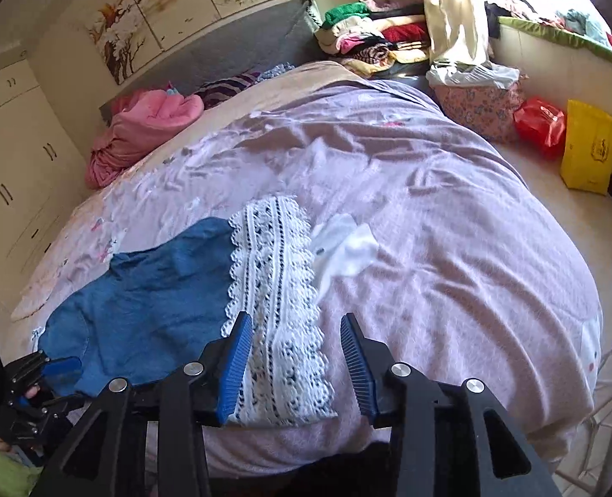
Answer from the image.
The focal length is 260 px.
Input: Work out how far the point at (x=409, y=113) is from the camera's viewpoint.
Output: 361mm.
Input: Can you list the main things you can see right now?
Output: I can see a bed with a pale sheet, a blue garment with white lacy trim, a pink bundle of fabric, a pile of clothes, a red bag, a yellow bag, wall art and white cabinets.
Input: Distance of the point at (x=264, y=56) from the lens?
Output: 1616mm.
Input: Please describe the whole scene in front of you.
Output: I'm looking across a bed covered with a pale, purplish patterned sheet in what looks like a bedroom. A blue piece of fabric with white lacy trim lies near my gripper, and bundled fabric and stacked clothes sit towards the far end. There are white cabinets on the left, pictures on the wall, and bags on the floor to the right.
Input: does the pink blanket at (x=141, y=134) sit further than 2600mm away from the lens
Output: No.
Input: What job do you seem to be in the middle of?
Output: Folding or laying out clothing
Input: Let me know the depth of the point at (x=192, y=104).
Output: 1355mm.
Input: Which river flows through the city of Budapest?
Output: The Danube
